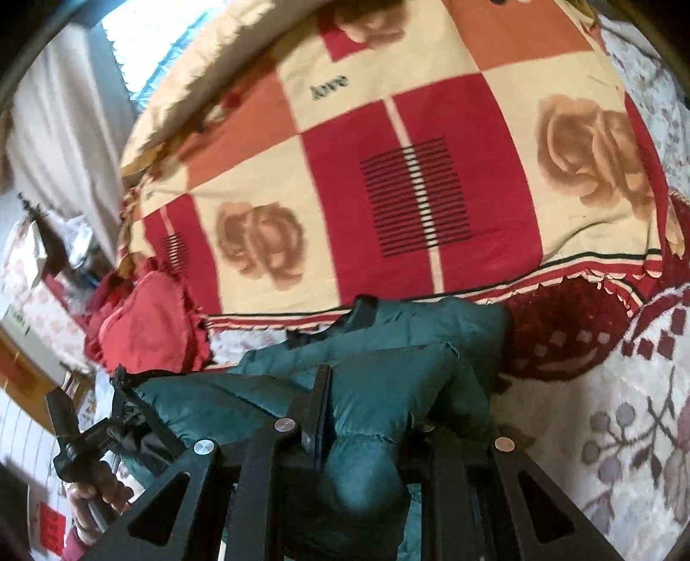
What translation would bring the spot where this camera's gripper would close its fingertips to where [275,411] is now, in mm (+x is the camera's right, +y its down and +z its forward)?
(-48, 32, 29)

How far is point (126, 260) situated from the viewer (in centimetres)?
58.2

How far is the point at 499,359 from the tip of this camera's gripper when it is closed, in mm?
191

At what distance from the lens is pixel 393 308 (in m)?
0.34

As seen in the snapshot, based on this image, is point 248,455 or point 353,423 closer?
point 248,455

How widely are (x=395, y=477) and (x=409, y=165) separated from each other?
0.32 metres

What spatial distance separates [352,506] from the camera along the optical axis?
66mm

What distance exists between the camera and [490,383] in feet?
0.74

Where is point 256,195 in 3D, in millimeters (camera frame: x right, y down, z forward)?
(-147, -178, 386)

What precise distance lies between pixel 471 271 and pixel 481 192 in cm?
9.8

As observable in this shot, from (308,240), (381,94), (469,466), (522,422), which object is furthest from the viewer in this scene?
(308,240)

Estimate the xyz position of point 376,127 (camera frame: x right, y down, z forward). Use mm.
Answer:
(37, -227, 284)

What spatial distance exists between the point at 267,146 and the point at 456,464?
428 millimetres

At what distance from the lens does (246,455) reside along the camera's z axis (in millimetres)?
66

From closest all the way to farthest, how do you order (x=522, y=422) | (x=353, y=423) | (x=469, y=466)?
(x=469, y=466) → (x=353, y=423) → (x=522, y=422)

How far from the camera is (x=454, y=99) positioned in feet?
0.76

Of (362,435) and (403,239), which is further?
(403,239)

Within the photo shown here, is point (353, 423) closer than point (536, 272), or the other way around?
point (353, 423)

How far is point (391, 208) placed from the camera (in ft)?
1.05

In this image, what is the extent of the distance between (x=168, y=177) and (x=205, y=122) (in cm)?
16.9

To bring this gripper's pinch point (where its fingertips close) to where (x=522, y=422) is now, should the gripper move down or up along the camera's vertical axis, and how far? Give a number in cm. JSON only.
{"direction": "down", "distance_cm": 7.3}

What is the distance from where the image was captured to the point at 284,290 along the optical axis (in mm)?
427

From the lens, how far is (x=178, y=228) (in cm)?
48.7

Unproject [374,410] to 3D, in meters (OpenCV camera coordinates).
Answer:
(0.009, 0.037, 0.090)

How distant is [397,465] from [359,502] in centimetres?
1.7

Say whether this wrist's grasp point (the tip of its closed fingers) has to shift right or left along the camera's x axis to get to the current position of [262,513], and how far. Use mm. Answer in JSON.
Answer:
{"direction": "left", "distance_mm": 21}

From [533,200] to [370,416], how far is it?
0.30 m
